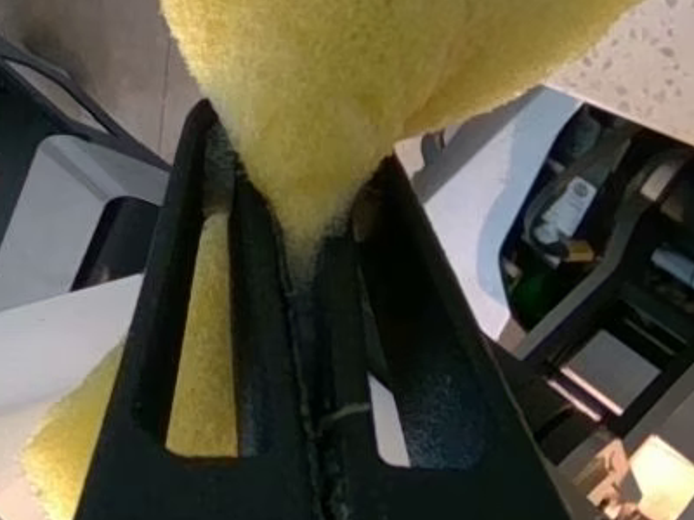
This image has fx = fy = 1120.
- point 75,337 vs point 108,9 closest: point 75,337
- distance camera to point 616,201: 110.9 centimeters
- depth order point 665,207 vs point 45,172 - farther: point 665,207
